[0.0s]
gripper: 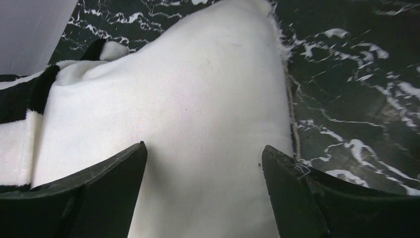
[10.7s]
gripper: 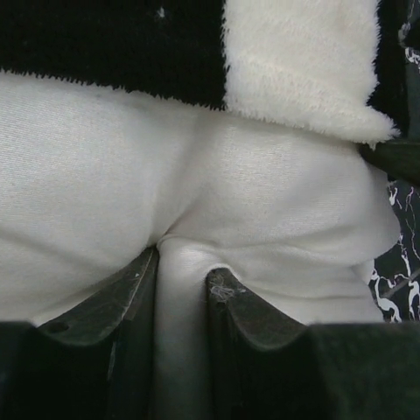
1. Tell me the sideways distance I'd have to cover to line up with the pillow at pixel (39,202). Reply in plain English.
Centering the tool tip on the pillow at pixel (39,202) calls for a sideways translation of 3.3 cm left.
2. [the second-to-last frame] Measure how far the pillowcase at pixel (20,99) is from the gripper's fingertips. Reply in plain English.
The separation between the fingertips and the pillowcase at pixel (20,99) measures 19.7 cm.
